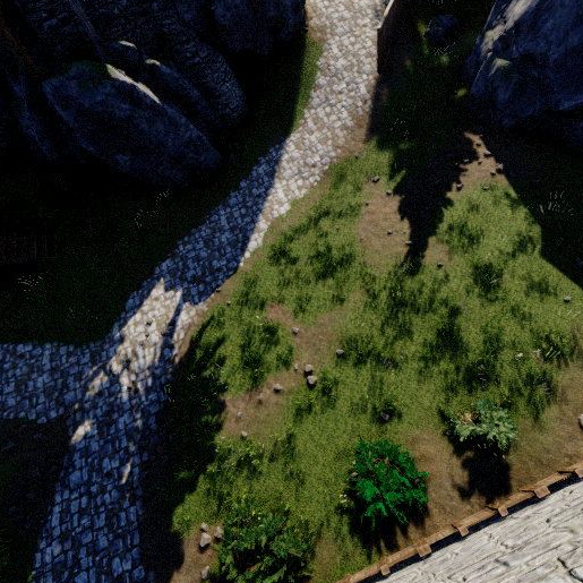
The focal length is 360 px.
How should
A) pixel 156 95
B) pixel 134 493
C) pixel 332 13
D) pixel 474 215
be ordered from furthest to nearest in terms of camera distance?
pixel 332 13 > pixel 156 95 > pixel 474 215 > pixel 134 493

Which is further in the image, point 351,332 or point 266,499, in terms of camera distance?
point 351,332

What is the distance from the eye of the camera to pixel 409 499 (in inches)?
380

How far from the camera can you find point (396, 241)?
13492 millimetres

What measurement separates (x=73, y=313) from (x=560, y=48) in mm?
20576

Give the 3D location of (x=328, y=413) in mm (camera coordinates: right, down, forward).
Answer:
(1154, 3726, 11360)

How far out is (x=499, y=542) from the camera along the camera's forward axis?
7126 millimetres

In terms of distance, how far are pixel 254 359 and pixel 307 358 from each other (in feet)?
6.10

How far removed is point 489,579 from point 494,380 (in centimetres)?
598

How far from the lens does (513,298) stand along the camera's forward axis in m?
11.5

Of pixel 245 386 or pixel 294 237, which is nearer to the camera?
pixel 245 386

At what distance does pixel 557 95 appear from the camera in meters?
12.6

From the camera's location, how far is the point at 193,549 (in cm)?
1055

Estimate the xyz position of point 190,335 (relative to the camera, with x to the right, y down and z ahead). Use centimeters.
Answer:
(-374, 161, 1358)

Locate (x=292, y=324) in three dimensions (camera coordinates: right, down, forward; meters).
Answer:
(0.05, 1.13, 12.92)

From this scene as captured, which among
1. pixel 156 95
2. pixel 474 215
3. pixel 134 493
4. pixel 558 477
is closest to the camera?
pixel 558 477

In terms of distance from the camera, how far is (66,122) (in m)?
15.3

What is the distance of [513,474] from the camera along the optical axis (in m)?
9.71

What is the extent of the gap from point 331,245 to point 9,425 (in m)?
13.3

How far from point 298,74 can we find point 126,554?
2011cm

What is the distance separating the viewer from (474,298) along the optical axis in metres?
11.8

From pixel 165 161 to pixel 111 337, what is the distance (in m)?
7.78

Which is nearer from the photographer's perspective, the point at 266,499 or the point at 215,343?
the point at 266,499
